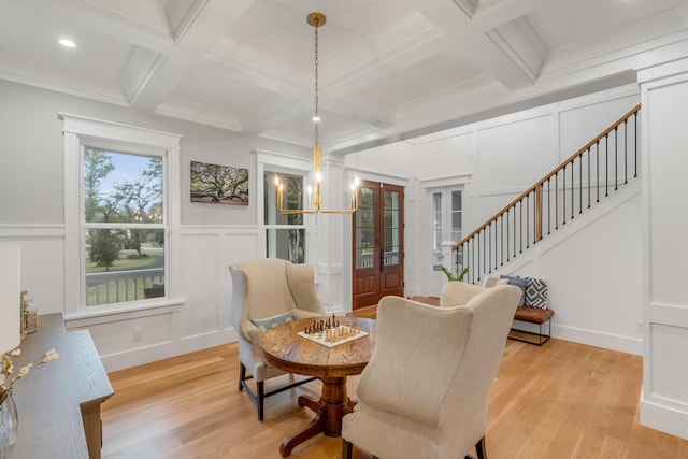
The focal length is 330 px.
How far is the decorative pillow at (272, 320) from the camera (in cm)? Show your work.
Opposite edges: (252, 324), (293, 314)
True span: about 36.2 cm
Span in the image = sqrt((293 - 252)^2 + (324 - 314)^2) = 42 px
Depth = focal length * true span / span in the image = 330 * 36.2 / 42 = 284.4 cm
